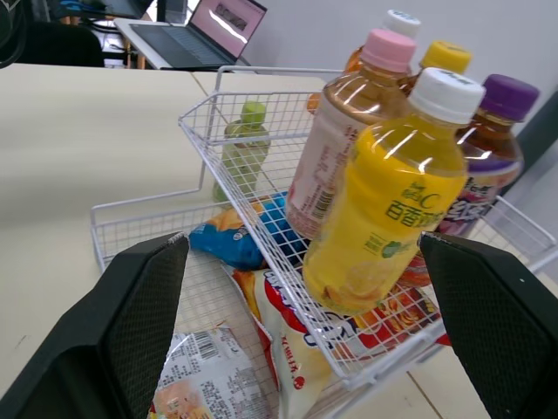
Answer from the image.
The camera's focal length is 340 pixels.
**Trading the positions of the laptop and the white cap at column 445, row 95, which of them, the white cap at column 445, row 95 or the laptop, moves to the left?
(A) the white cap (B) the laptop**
A

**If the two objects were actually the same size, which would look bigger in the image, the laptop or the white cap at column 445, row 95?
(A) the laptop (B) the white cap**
B

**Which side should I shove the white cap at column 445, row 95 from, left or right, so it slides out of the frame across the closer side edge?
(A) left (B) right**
A

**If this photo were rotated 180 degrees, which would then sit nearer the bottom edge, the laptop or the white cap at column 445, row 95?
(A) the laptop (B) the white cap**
A

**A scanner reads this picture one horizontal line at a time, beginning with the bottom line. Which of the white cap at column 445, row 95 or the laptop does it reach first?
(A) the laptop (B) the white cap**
B

